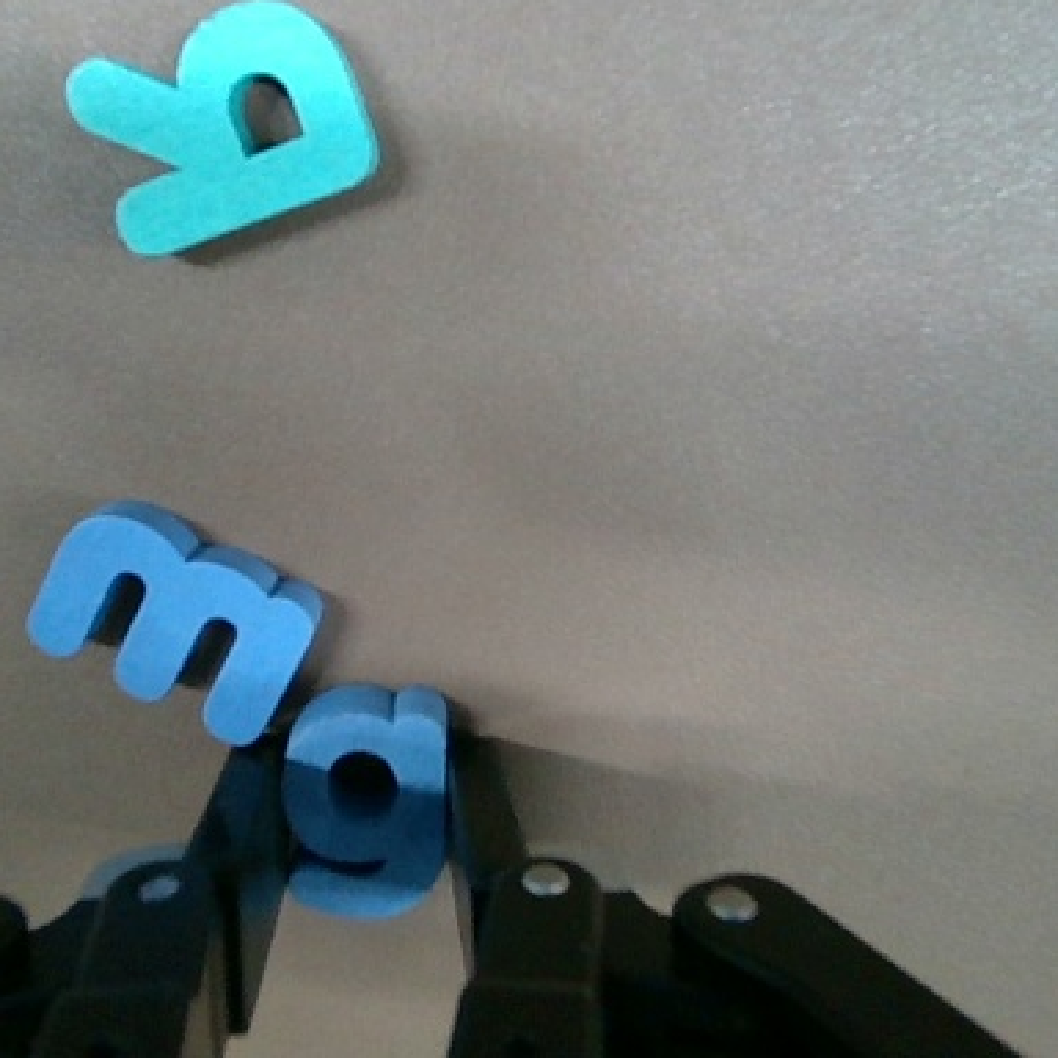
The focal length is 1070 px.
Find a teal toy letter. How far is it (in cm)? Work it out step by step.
Position in the image: (224, 183)
Opposite edges: (142, 154), (351, 74)
Span in pixels = √((351 − 142)² + (154 − 74)²) = 224 px
True span ≈ 2.8 cm
Depth = focal length × true span / span in pixels = 1070 × 2.8 / 224 = 13.4 cm
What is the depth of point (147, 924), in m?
0.110
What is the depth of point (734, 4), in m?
0.131
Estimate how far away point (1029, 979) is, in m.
0.156
